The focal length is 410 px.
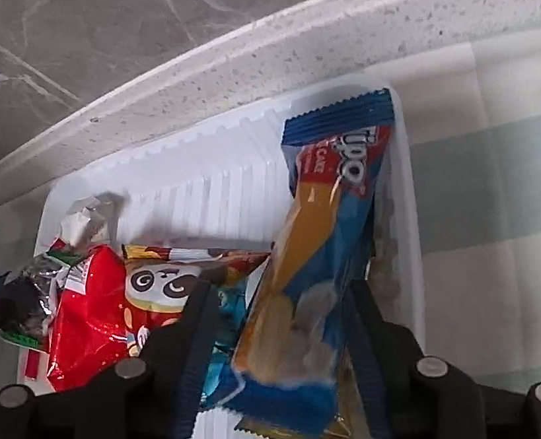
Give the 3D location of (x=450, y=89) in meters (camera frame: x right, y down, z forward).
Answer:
(0.088, -0.062, 0.174)

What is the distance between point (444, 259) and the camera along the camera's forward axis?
15.9 cm

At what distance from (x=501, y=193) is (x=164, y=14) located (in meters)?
0.18

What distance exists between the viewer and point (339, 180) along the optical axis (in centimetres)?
14.6

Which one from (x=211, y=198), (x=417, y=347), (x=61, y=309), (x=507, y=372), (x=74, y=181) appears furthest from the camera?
(x=74, y=181)

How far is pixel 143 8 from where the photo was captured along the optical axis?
17.3 centimetres

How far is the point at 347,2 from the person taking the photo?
0.520 ft

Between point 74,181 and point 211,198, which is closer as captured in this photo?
point 211,198

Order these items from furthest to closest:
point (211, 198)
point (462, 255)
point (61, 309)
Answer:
point (211, 198) → point (61, 309) → point (462, 255)

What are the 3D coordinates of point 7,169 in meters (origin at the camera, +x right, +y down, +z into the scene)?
(-0.245, -0.041, 0.316)

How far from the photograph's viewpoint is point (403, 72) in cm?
17.9

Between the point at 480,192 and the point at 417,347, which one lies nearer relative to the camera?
the point at 417,347

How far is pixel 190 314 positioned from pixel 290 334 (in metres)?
0.04

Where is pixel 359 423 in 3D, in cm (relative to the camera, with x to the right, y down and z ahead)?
(3.6, 8.5, 14.9)

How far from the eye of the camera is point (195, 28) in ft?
0.61

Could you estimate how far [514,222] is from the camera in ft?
0.48

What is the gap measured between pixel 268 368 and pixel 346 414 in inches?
1.65

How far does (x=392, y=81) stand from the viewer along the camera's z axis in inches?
7.18

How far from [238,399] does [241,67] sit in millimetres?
154

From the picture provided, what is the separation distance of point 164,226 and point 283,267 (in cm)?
13.4

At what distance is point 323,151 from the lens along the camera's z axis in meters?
0.15

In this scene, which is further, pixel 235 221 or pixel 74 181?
pixel 74 181

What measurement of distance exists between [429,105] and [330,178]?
76mm
